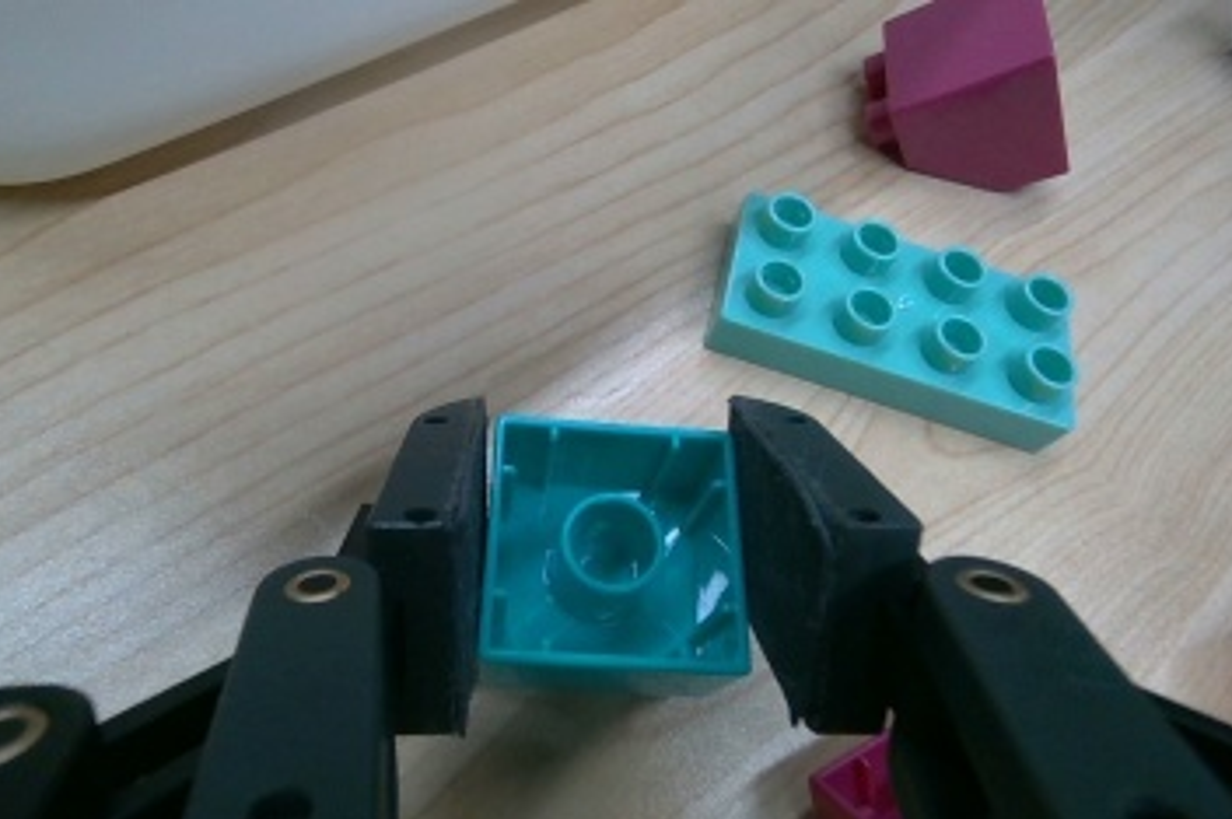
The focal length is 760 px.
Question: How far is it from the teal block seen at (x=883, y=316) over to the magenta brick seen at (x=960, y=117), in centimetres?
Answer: Around 5.5 centimetres.

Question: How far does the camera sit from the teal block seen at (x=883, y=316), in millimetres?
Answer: Around 131 millimetres.

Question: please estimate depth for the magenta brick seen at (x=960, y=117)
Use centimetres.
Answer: Around 15.3 centimetres.

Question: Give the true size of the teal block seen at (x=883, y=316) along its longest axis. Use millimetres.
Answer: Around 62 millimetres.

